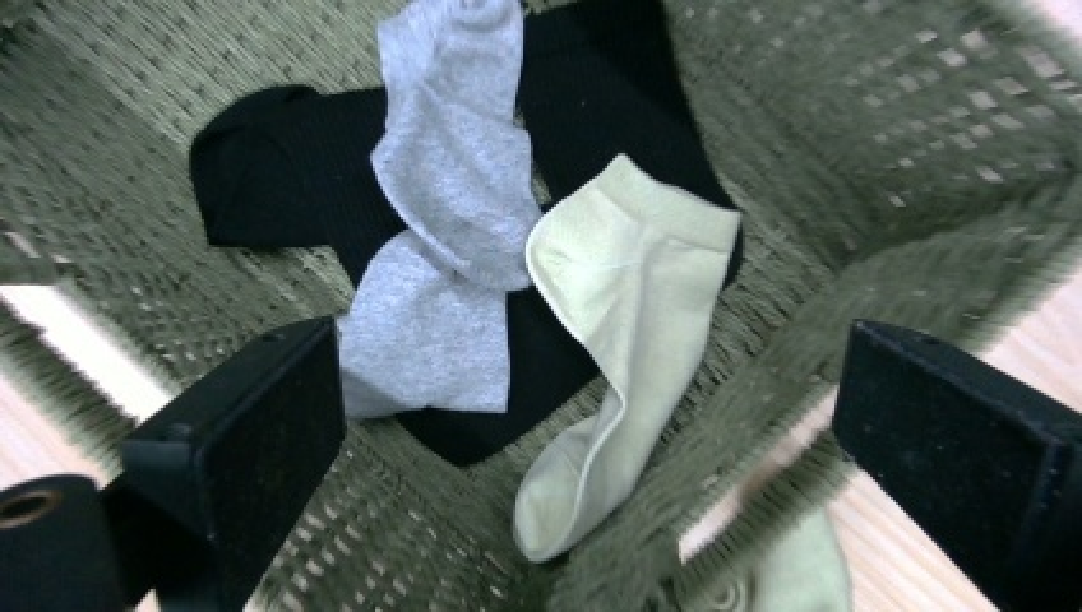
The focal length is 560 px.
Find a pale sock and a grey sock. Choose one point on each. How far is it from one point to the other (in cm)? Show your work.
Pale sock: at (629, 248), depth: about 23.3 cm
Grey sock: at (422, 327), depth: about 23.7 cm
Offset in the image plane: about 9.3 cm
Depth offset = 23.7 - 23.3 = 0.4 cm
Straight-line distance = sqrt(offset in the image plane^2 + depth offset^2) = sqrt(9.3^2 + 0.4^2) = 9.3 cm
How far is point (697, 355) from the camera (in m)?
0.24
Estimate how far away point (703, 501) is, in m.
0.19
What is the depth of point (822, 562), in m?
0.26
